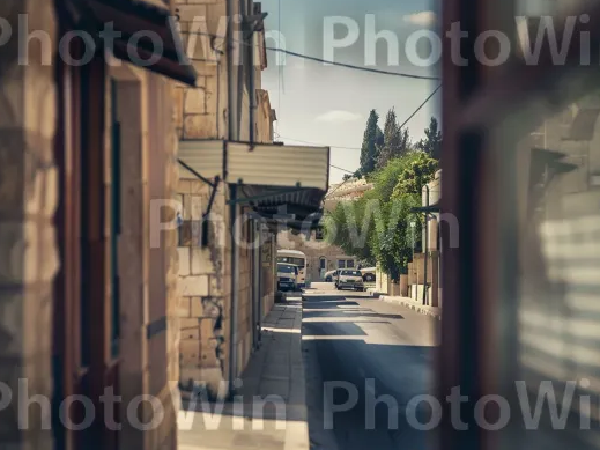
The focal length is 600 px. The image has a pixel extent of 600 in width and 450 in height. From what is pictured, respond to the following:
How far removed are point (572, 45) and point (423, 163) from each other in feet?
130

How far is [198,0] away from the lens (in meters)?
9.31

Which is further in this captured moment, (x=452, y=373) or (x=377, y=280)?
(x=377, y=280)

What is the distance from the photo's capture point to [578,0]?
1.95 metres

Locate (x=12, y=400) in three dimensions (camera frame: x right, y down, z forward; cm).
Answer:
(-138, 84, 289)

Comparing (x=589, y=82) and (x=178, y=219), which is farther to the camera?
(x=178, y=219)

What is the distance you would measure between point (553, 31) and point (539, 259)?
4.00ft

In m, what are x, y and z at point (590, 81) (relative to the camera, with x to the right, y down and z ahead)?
(1.03, -0.51, 2.12)

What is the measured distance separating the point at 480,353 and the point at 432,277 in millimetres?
25343

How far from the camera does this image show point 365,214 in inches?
1816

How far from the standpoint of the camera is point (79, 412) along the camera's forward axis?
11.2 ft

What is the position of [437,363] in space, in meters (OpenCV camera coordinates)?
(0.64, 0.65, 2.80)

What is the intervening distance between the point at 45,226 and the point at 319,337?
14425 mm

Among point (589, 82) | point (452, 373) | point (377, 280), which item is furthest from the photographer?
point (377, 280)

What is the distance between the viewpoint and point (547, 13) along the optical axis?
2.28 m

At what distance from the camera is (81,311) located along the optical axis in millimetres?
3561

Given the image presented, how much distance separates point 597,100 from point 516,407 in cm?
140

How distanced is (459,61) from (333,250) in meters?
73.1

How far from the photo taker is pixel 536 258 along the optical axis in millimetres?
2792

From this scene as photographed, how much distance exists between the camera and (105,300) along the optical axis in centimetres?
367

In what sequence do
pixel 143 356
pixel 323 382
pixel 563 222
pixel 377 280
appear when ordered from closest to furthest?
pixel 563 222
pixel 143 356
pixel 323 382
pixel 377 280

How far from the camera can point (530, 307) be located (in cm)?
262

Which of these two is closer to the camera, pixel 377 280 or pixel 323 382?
pixel 323 382
